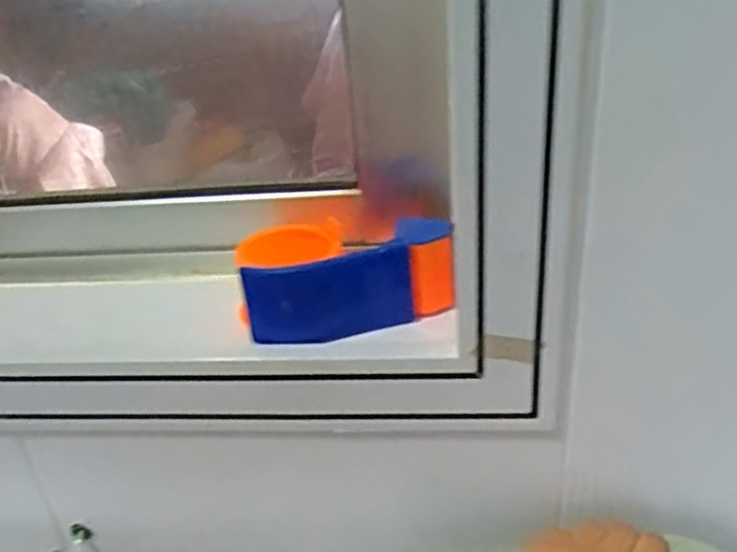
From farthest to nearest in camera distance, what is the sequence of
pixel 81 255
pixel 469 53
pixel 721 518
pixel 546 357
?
1. pixel 81 255
2. pixel 721 518
3. pixel 546 357
4. pixel 469 53

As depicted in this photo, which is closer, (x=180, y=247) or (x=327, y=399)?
(x=327, y=399)

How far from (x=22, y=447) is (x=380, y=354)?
0.293m

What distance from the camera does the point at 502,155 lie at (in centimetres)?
38.2

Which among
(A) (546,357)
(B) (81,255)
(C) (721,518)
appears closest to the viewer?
(A) (546,357)

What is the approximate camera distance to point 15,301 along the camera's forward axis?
1.884 ft

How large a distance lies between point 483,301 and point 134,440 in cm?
28.4

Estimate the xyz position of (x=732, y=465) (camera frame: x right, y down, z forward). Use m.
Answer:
(0.261, 0.136, 0.519)

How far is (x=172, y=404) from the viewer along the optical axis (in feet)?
1.621

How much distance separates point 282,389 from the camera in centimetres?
48.1

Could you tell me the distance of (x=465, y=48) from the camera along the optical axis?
0.361 meters

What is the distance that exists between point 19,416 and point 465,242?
1.144ft

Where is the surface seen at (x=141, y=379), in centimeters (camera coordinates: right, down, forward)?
(-15.6, 7.1, 48.4)

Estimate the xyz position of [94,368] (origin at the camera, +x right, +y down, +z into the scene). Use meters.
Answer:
(-0.188, 0.063, 0.482)

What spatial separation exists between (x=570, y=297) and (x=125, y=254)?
14.24 inches

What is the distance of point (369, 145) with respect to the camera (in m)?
0.536

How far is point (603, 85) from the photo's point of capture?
37.4 centimetres

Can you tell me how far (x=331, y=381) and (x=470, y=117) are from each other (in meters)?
0.199

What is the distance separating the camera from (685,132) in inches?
16.91

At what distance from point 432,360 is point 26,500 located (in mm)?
370

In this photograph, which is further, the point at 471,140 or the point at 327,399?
the point at 327,399

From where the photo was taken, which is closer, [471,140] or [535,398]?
[471,140]

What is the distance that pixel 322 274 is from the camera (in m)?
0.465
